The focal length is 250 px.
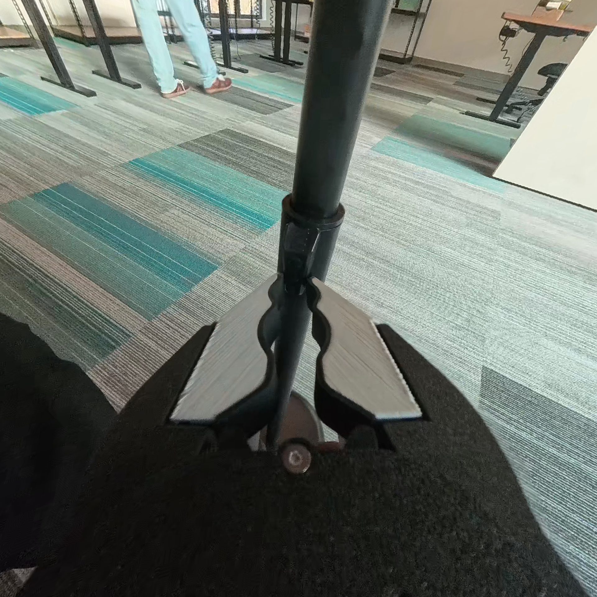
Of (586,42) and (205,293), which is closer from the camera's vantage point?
(205,293)

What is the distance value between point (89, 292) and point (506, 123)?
3894mm

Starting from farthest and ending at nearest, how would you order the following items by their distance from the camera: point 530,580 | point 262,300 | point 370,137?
point 370,137
point 262,300
point 530,580

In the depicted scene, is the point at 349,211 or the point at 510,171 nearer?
the point at 349,211

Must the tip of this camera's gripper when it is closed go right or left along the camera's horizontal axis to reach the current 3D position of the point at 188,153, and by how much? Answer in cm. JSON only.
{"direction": "left", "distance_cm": 64.9}

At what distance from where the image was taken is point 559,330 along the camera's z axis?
2.958 feet

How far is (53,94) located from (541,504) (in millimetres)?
3360

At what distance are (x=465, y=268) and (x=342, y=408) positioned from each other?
1.241m

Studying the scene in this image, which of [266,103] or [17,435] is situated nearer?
[17,435]

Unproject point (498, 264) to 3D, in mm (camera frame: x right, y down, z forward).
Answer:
(892, -153, 1117)

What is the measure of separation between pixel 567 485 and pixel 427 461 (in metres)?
0.910

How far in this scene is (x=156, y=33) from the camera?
1.855 metres

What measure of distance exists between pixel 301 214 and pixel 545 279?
1437 millimetres

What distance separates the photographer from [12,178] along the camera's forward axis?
44.91 inches

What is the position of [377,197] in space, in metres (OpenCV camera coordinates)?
(0.434, -0.558, 1.385)

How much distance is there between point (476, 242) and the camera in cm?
120.6

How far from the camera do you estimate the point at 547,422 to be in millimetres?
686

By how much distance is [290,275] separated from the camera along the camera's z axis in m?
0.137

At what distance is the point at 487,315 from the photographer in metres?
0.916

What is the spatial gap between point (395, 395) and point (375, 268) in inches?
39.21

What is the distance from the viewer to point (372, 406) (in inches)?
2.61

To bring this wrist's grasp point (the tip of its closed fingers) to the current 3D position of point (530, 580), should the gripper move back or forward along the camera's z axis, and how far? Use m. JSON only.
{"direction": "back", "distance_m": 0.115}

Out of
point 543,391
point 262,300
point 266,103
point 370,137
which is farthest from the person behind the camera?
point 266,103

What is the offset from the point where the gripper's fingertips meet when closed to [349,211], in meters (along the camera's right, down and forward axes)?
(0.259, -0.427, 1.113)

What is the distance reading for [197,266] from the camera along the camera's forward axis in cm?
91.3

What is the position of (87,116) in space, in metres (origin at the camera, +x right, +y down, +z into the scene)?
(-1.405, -1.209, 1.666)

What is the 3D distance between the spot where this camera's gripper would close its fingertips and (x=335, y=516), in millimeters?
121
